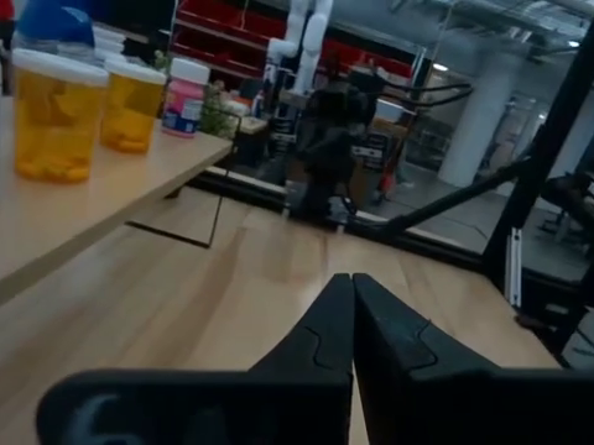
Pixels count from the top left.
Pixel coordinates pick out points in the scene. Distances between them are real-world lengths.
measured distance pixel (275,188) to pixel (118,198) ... 612 millimetres.
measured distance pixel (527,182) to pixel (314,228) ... 403 millimetres.
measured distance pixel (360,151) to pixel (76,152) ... 396 millimetres.
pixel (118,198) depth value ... 246 millimetres.
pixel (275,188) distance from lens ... 852 millimetres.
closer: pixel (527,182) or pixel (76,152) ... Pixel (76,152).
